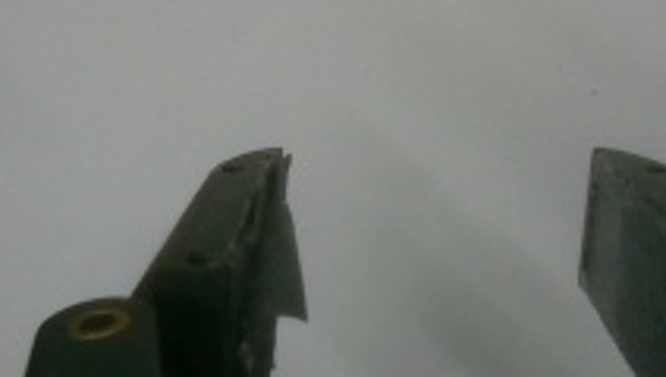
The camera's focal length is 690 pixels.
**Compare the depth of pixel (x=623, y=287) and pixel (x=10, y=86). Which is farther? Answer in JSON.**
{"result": "pixel (x=10, y=86)"}

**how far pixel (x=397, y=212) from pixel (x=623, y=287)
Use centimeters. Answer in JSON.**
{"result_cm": 7.4}

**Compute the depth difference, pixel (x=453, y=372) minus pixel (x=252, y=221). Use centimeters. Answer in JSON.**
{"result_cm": 6.2}

